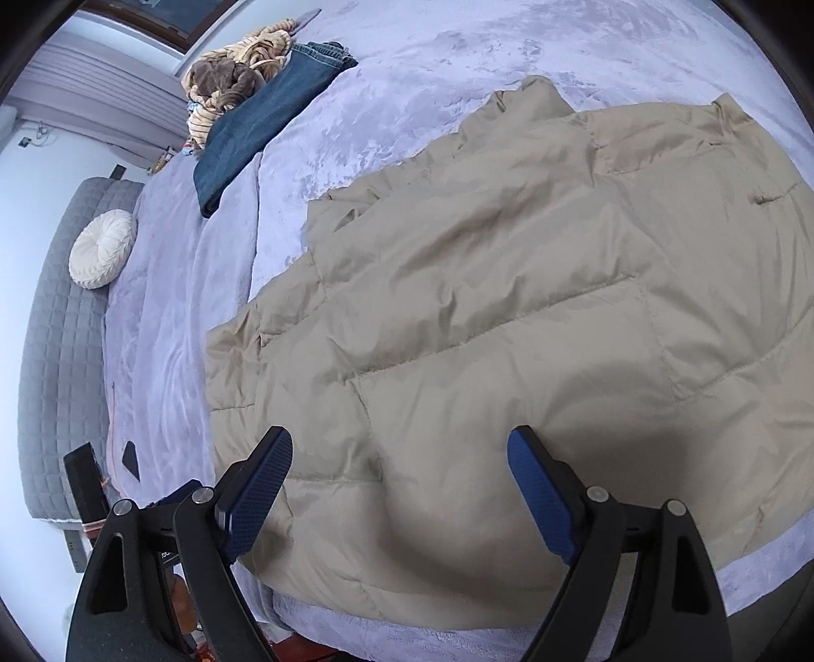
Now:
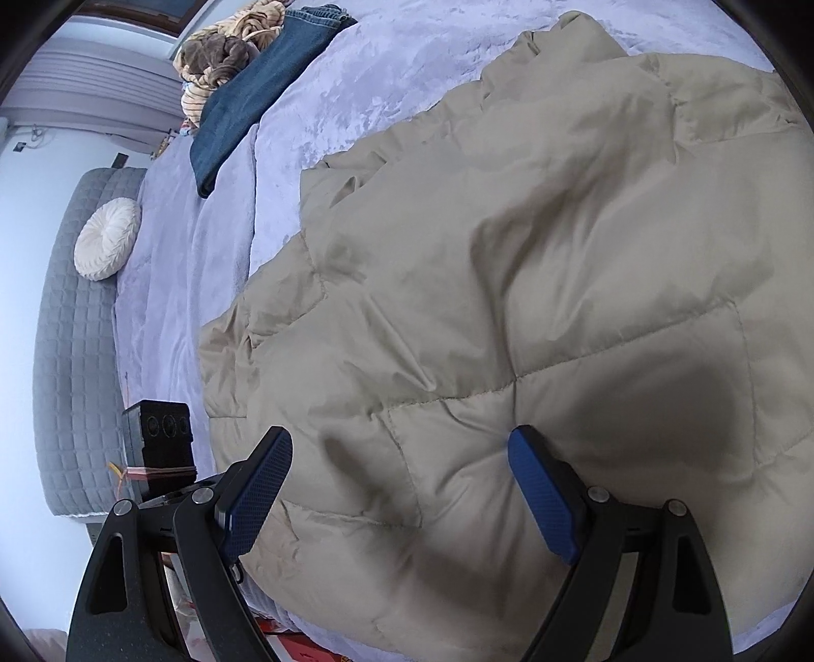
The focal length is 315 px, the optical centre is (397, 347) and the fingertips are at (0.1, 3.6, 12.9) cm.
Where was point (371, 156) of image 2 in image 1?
[367, 193]
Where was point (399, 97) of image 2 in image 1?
[391, 141]
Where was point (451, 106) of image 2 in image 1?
[432, 154]
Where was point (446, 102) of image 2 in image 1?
[429, 151]
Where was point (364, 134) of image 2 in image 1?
[360, 173]
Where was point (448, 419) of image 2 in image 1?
[424, 398]
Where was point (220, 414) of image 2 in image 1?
[224, 406]
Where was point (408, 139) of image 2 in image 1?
[396, 180]
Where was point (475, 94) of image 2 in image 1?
[451, 145]
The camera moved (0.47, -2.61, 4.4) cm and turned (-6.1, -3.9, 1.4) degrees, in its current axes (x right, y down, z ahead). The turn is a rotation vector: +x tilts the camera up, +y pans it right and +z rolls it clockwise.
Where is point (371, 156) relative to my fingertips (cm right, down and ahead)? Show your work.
In image 1: (367, 193)
Lens distortion: noticeable, but triangulation still works here
Corrected for the turn = (367, 193) rotated by (6.1, 3.9, -1.4) degrees = (383, 150)
Parallax in x = 383 - 371 = 12 px
Pixels from centre = 383 - 397 = -14 px
Depth = (focal length * move right - pixels from centre * move ahead) / parallax = (315 * 0.47 - (-14) * 4.4) / 12 = (148.05 - (-61.6)) / 12 = 209.65 / 12 = 17.5 cm
Right of the camera ≈ -1.6 cm
Down from the camera ≈ -12.3 cm
From the fingertips = (right, down, depth) - fingertips = (-1.6, -12.3, 17.5) - (0.1, 3.6, 12.9) = (-1.7, -15.9, 4.6) cm
Between the fingers? no
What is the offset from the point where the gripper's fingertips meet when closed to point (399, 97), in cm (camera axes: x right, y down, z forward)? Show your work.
In image 1: (391, 141)
Lens distortion: too large to triangulate
Estimated depth ≈ 21.0 cm
Right of the camera ≈ 0.2 cm
Down from the camera ≈ -21.8 cm
From the fingertips = (right, down, depth) - fingertips = (0.2, -21.8, 21.0) - (0.1, 3.6, 12.9) = (0.1, -25.4, 8.1) cm
Between the fingers? no
